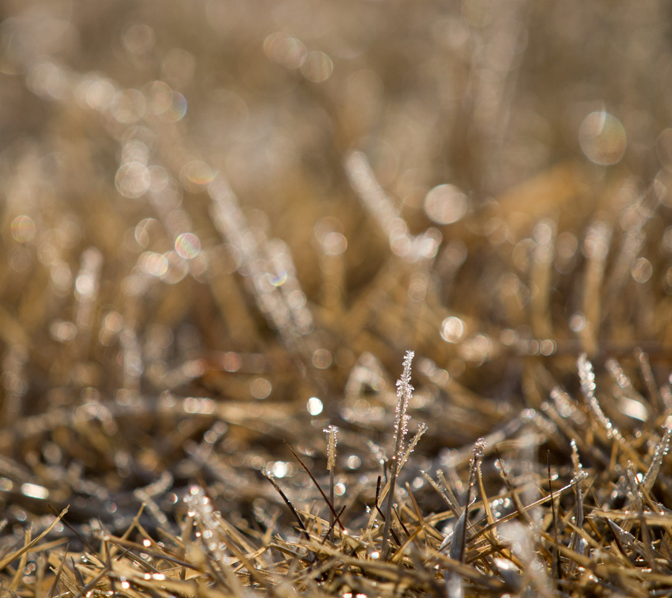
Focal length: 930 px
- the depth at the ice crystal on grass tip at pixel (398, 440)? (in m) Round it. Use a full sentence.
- Seen from the camera, the ice crystal on grass tip at pixel (398, 440) lies at a depth of 0.19 meters.
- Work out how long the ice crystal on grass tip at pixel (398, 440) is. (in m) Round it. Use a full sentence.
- Tip to tip, the ice crystal on grass tip at pixel (398, 440) measures about 0.04 meters.
